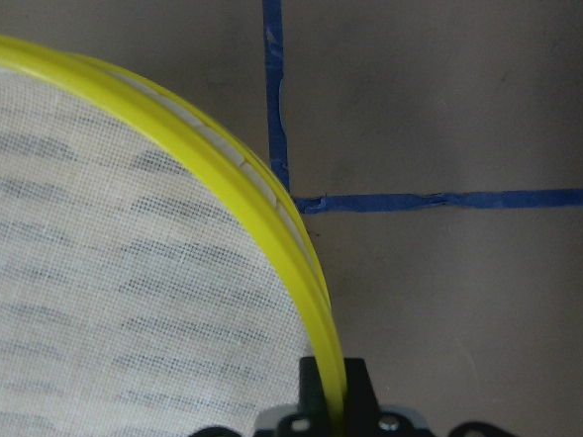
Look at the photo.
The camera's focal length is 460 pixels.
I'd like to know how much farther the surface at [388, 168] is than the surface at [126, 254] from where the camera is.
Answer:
97 millimeters
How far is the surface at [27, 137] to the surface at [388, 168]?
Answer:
177 millimeters
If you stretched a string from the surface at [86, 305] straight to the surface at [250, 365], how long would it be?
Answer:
64 millimeters
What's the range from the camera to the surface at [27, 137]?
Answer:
150 millimeters
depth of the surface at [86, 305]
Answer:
168 millimeters
